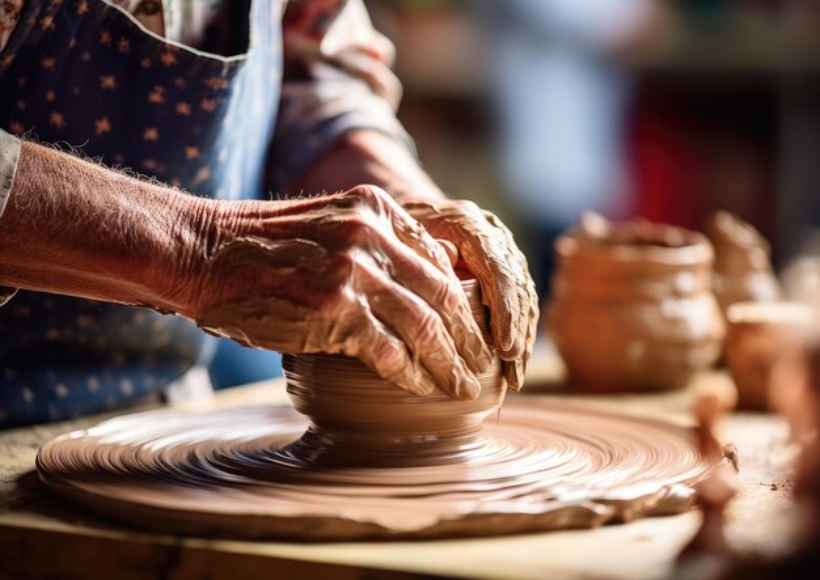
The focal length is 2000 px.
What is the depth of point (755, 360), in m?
1.245
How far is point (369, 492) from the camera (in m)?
0.943
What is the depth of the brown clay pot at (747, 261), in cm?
143.1
